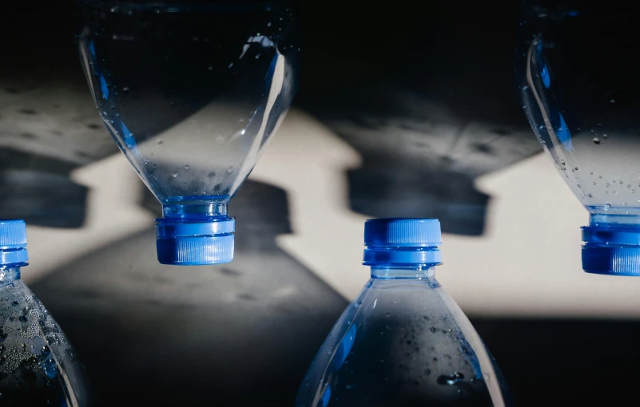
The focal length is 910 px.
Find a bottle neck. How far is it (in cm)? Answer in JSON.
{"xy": [404, 271], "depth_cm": 37.6}
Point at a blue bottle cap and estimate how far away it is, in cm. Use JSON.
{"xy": [195, 241], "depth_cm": 34.1}
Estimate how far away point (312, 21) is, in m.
0.400
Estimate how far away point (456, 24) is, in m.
0.401
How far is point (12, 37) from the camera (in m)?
0.400
